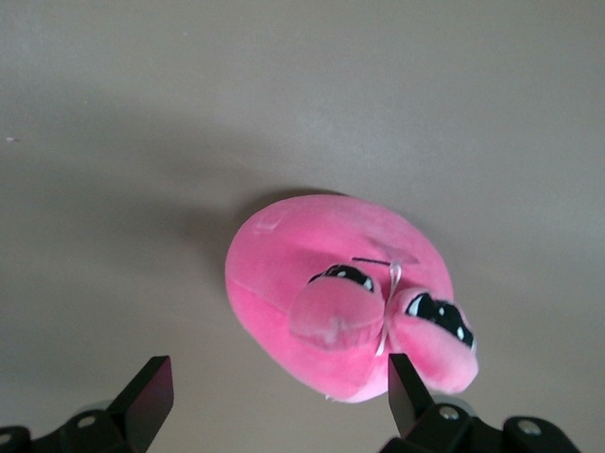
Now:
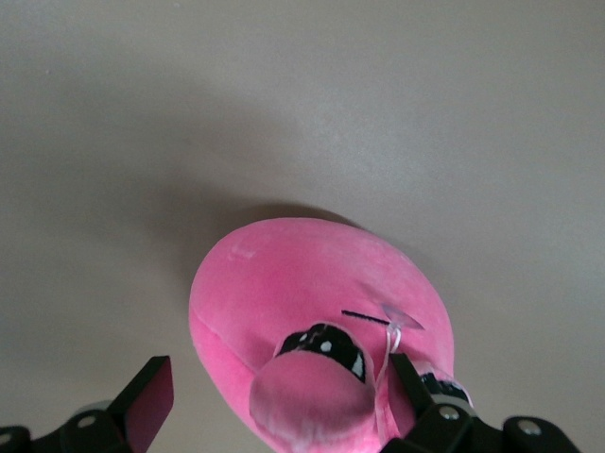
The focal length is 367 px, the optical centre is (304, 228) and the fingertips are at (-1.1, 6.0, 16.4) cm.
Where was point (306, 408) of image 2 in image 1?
[331, 310]
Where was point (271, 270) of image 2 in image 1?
[291, 235]
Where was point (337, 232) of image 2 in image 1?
[341, 201]
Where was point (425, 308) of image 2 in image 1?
[422, 253]
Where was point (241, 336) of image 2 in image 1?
[274, 288]
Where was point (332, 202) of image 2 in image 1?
[334, 182]
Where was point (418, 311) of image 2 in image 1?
[415, 255]
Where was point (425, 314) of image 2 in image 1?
[422, 258]
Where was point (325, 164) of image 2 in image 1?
[324, 151]
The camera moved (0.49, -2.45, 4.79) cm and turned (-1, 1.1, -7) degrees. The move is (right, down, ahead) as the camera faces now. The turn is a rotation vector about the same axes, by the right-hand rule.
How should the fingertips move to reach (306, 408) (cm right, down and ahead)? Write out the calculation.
Match in image 1: (331, 310)
Lens distortion: small
Corrected for the turn = (331, 310) rotated by (1, -1.1, 7) degrees = (314, 305)
Parallax in y = 305 − 408 = -103 px
Pixels from centre = 305 − 228 = 77 px
Depth = (focal length × move down − pixels from centre × move ahead) ÷ parallax = (367 × (-2.45) − 77 × 4.79) ÷ (-103) = (-899.15 − 368.83) ÷ (-103) = -1267.98 ÷ (-103) = 12.3 cm
Right of the camera = (x − centre x) × depth ÷ focal length = (306 − 304) × 12.3 ÷ 367 = 0.1 cm
Down from the camera = (y − centre y) × depth ÷ focal length = (408 − 228) × 12.3 ÷ 367 = 6.0 cm
Offset = (right, down, depth) − fingertips = (0.1, 6.0, 12.3) − (-1.1, 6.0, 16.4) = (1.2, 0.0, -4.1) cm
Would closing now pinch that exact spot? maybe
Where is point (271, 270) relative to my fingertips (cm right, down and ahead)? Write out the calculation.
Match in image 1: (291, 235)
Lens distortion: small
Corrected for the turn = (291, 235) rotated by (1, -1.1, 7) degrees = (284, 227)
Parallax in y = 227 − 270 = -43 px
Pixels from centre = 227 − 228 = -1 px
Depth = (focal length × move down − pixels from centre × move ahead) ÷ parallax = (367 × (-2.45) − (-1) × 4.79) ÷ (-43) = (-899.15 − (-4.79)) ÷ (-43) = -894.36 ÷ (-43) = 20.8 cm
Right of the camera = (x − centre x) × depth ÷ focal length = (271 − 304) × 20.8 ÷ 367 = -1.9 cm
Down from the camera = (y − centre y) × depth ÷ focal length = (270 − 228) × 20.8 ÷ 367 = 2.4 cm
Offset = (right, down, depth) − fingertips = (-1.9, 2.4, 20.8) − (-1.1, 6.0, 16.4) = (-0.8, -3.6, 4.4) cm
Would closing now pinch that exact spot? no
